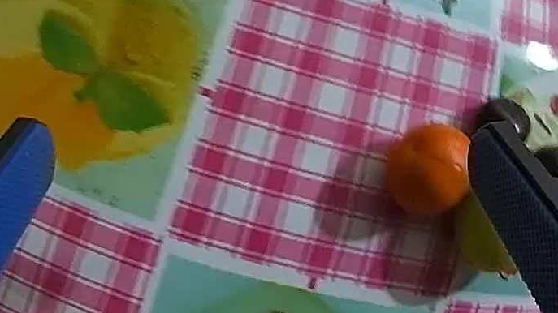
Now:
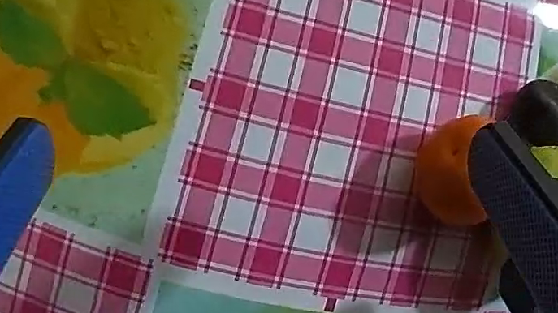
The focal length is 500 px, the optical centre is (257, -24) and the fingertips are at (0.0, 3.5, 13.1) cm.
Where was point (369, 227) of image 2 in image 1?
[347, 217]
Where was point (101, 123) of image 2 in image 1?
[125, 121]
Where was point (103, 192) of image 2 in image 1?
[123, 177]
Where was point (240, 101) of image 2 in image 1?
[241, 106]
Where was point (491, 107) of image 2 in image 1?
[455, 120]
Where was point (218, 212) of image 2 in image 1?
[219, 197]
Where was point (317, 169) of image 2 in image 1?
[303, 165]
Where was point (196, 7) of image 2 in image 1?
[207, 30]
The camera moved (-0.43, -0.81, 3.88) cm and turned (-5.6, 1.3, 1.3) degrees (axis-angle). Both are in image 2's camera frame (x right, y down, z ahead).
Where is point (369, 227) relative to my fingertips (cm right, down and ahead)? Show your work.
Same point in image 1: (347, 217)
Lens distortion: large, but it has little effect on this depth
Corrected for the turn = (347, 217) rotated by (5.6, -1.3, -1.3) degrees = (337, 157)
Parallax in y = 157 − 227 = -70 px
Pixels from centre = 157 − (-24) = 181 px
Depth = (focal length × move down − pixels from centre × move ahead) / parallax = (500 × (-0.81) − 181 × 3.88) / (-70) = (-405 − 702.28) / (-70) = -1107.28 / (-70) = 15.8 cm
Right of the camera ≈ 4.0 cm
Down from the camera ≈ 8.9 cm
From the fingertips = (right, down, depth) − fingertips = (4.0, 8.9, 15.8) − (0.0, 3.5, 13.1) = (4.0, 5.4, 2.7) cm
Between the fingers? no
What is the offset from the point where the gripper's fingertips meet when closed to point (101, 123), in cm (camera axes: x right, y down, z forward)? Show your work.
Same point in image 1: (125, 121)
Lens distortion: large, but it has little effect on this depth
Corrected for the turn = (125, 121) rotated by (5.6, -1.3, -1.3) degrees = (119, 73)
Parallax in y = 73 − 123 = -50 px
Pixels from centre = 73 − (-24) = 97 px
Depth = (focal length × move down − pixels from centre × move ahead) / parallax = (500 × (-0.81) − 97 × 3.88) / (-50) = (-405 − 376.36) / (-50) = -781.36 / (-50) = 15.6 cm
Right of the camera ≈ -5.2 cm
Down from the camera ≈ 4.9 cm
From the fingertips = (right, down, depth) − fingertips = (-5.2, 4.9, 15.6) − (0.0, 3.5, 13.1) = (-5.2, 1.4, 2.5) cm
Between the fingers? no
